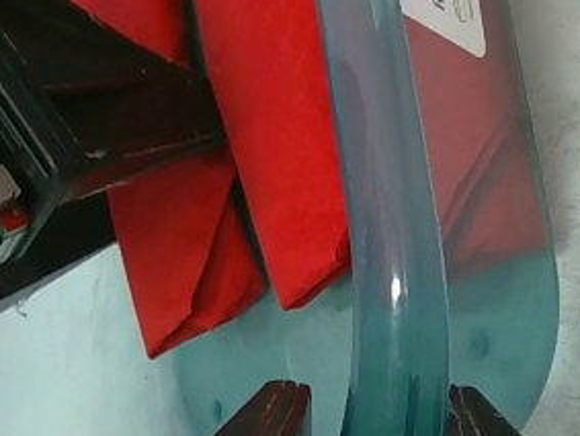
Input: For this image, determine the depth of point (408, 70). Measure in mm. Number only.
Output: 129
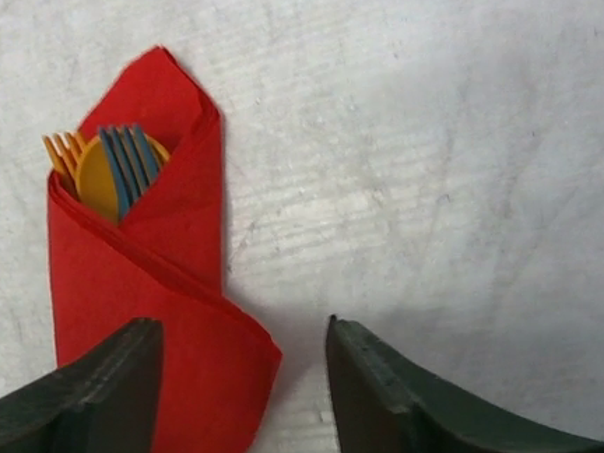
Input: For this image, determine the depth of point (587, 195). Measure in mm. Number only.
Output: 161
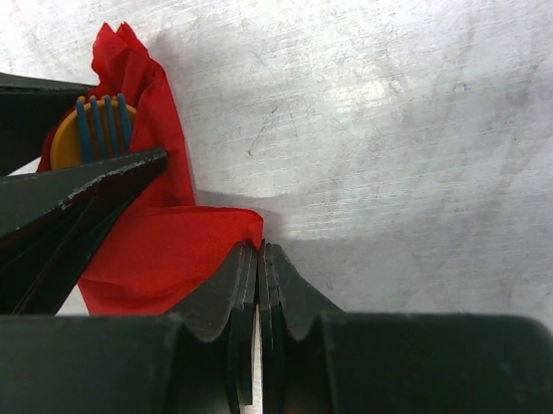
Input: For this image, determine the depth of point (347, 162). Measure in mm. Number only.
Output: 140
